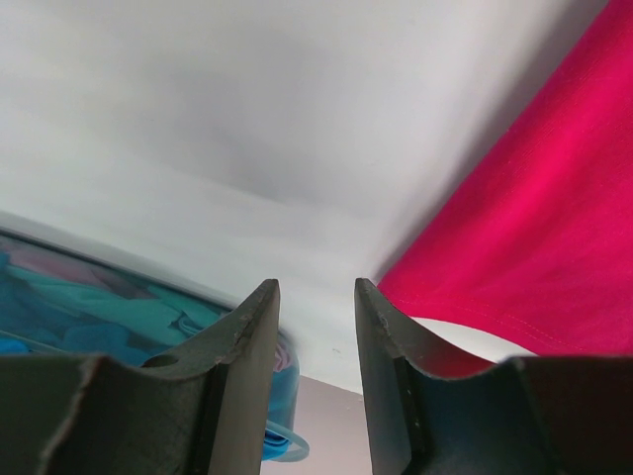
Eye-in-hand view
Is the red cloth located at (524,259) inside 0.046m of the manipulator's finger tips? Answer yes or no. no
